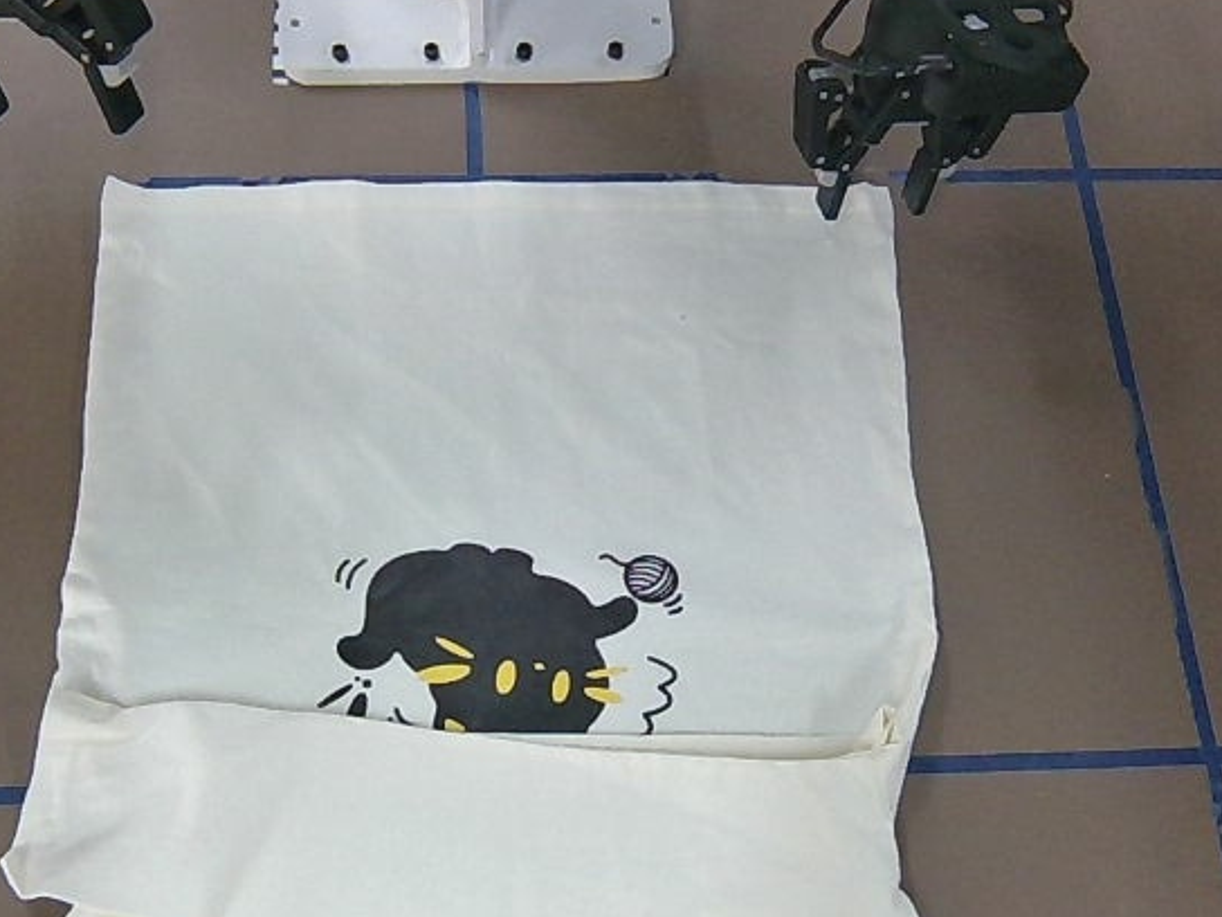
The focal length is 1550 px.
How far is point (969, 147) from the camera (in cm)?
93.5
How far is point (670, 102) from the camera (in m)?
1.03
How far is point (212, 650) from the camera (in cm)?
84.9
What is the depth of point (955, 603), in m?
0.89
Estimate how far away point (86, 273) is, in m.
0.96
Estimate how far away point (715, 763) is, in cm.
82.8
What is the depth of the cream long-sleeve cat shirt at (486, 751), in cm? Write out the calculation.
Actual size ≈ 45.7 cm
Edges: (52, 751), (919, 751)
Apparent size = 919 - 52 = 867 px
Distance from the camera = focal length * actual size / apparent size = 1550 * 45.7 / 867 = 81.7 cm
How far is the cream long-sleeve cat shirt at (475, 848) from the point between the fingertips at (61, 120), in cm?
43.5
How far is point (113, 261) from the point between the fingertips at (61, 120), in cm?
15.2
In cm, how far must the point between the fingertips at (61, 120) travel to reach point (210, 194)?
18.5
